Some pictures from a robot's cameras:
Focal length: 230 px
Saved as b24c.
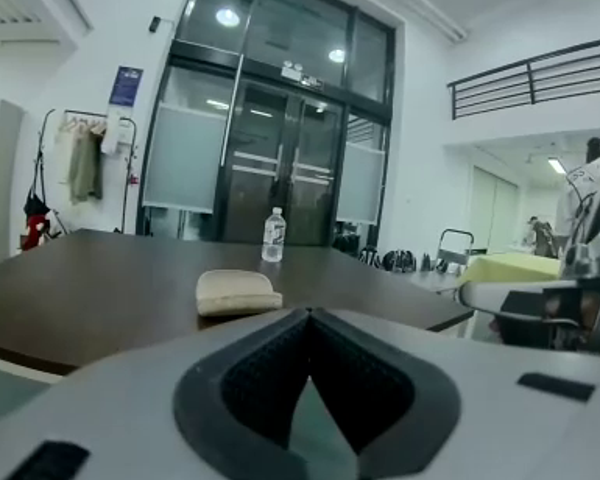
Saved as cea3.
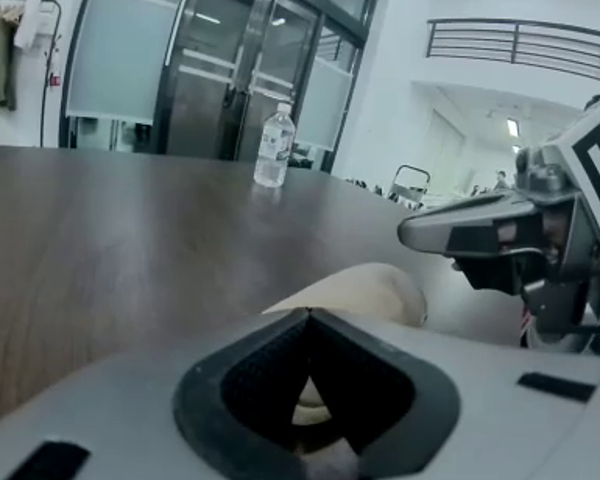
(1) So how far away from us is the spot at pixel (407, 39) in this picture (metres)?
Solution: 2.68
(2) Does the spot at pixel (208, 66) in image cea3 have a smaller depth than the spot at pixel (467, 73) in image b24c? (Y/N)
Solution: Y
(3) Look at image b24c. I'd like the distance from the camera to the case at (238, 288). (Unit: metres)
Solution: 0.47
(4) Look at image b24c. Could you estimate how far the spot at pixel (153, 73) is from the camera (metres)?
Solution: 1.96
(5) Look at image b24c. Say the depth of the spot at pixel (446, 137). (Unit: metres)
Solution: 3.51
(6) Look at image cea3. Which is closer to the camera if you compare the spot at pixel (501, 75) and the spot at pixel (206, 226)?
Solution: spot at pixel (206, 226)
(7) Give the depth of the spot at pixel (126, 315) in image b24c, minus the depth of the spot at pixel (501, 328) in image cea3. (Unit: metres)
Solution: 0.14
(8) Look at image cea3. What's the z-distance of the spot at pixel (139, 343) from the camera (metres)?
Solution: 0.14
